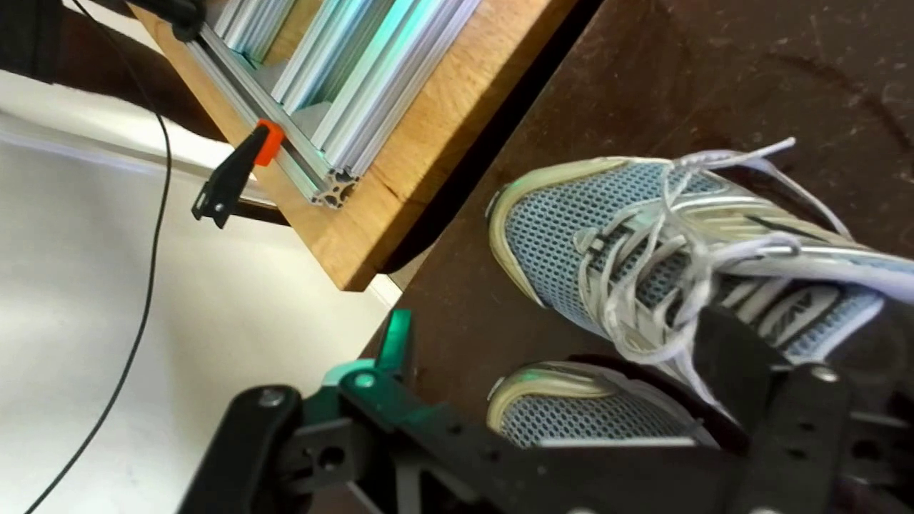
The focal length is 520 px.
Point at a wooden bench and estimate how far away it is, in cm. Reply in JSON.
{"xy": [443, 114], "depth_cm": 41.6}
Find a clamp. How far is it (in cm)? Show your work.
Location: (232, 171)
Opposite edges: (205, 217), (274, 123)
Size in pixels = √((274 - 205)² + (217 - 123)²) = 117 px
Physical size ≈ 10.4 cm
Distance from the camera = focal length × physical size / size in pixels = 520 × 10.4 / 117 = 46.2 cm
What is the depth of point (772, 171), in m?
0.274
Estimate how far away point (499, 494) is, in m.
0.075
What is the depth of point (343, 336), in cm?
108.8
